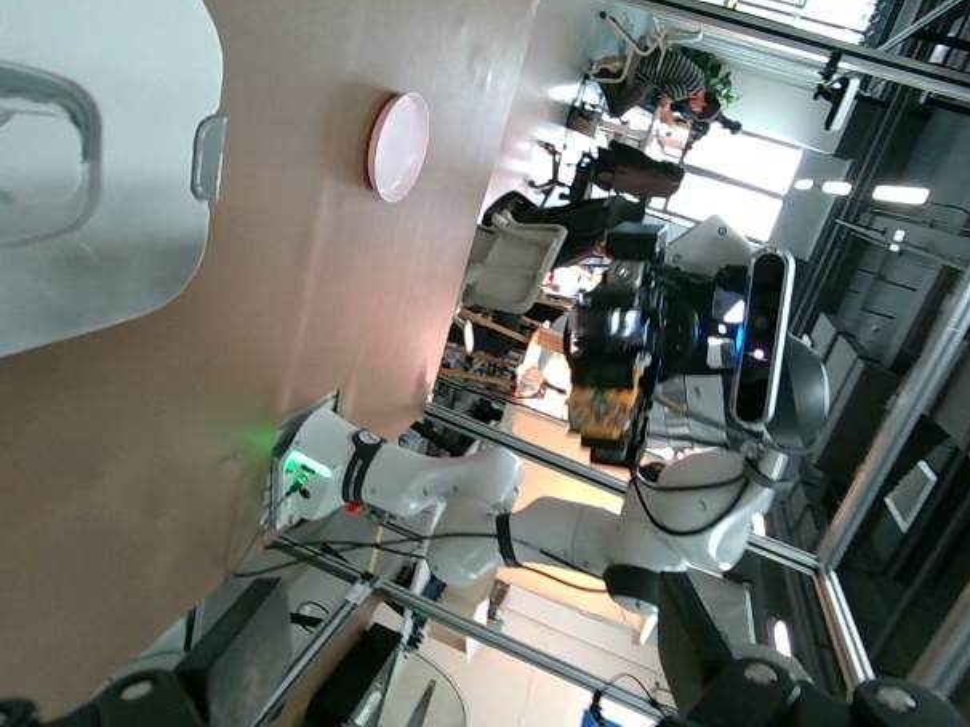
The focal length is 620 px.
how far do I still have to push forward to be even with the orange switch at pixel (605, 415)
20.1 cm
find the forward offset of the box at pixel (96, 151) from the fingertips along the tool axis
23.0 cm
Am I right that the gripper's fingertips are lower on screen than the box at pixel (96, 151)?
yes
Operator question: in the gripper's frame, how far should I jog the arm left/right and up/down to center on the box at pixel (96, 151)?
left 24.9 cm and up 16.5 cm
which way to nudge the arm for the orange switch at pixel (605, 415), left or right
right
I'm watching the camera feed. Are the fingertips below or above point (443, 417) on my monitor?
below
